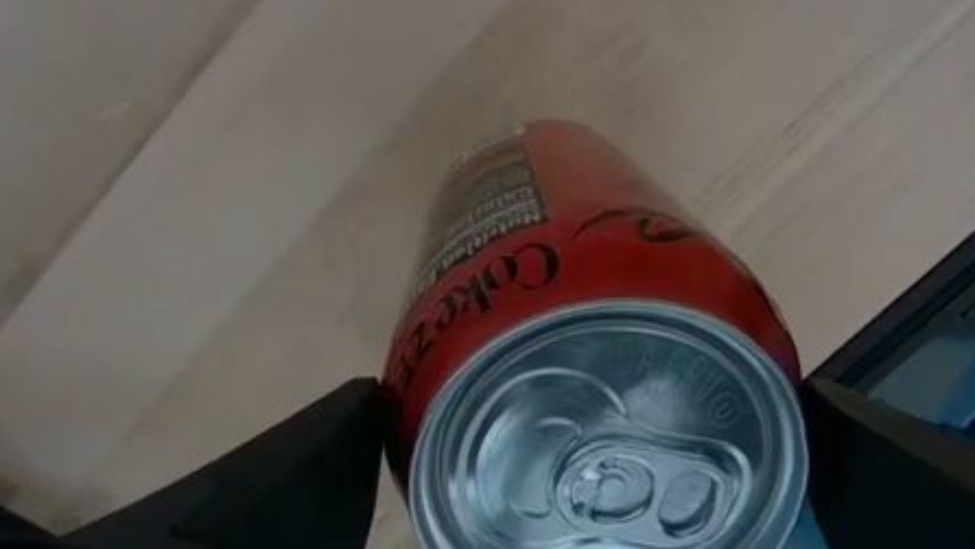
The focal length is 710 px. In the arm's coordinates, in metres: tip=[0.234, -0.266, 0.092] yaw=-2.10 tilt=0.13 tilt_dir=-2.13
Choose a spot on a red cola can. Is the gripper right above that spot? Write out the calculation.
Red cola can: at (591, 429)
Spot straight below the gripper: (606, 417)
Gap right in the image ≈ -0.006 m
Gap up in the image ≈ 0.006 m
Image right, in the arm's axes = (cos(yaw), sin(yaw)) = (cos(-2.10), sin(-2.10)) = (-0.505, -0.863)
Image up, in the arm's axes = (-sin(yaw), cos(yaw)) = (0.863, -0.505)
Move = gap right · image right + gap up · image up = -0.006 · (-0.505, -0.863) + 0.006 · (0.863, -0.505) = (0.008, 0.002) m
New position = tip + move = (0.234, -0.266) + (0.008, 0.002) = (0.242, -0.264) m
Length of the move = √(0.008² + 0.002²) = 0.008 m
Lined up (within 0.02 m)? 0.008 < 0.02, so yes
